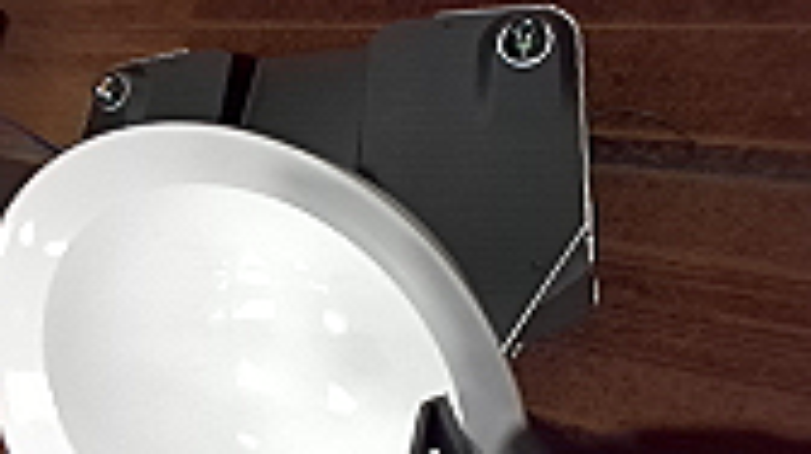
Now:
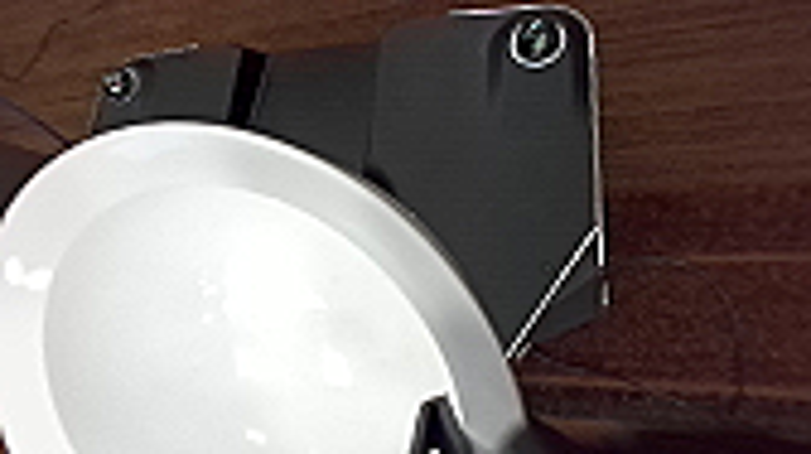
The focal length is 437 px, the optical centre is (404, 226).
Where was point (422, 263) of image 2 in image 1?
moved
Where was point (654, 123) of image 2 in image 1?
out of view
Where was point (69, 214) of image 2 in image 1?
moved
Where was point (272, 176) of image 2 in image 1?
moved
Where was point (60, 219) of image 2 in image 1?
moved
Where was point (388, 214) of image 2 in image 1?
moved
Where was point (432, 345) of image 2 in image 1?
moved
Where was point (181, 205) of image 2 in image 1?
moved
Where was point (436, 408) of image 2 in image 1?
on the gripper
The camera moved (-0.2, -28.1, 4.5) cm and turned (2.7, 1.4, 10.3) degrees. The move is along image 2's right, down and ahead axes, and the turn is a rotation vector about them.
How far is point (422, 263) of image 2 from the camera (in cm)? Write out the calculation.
Match in image 1: it moved, so can't triangulate
Estimated depth ≈ 11.6 cm
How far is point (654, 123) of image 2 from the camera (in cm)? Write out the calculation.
Match in image 1: out of view, so can't triangulate
Estimated depth ≈ 47.3 cm
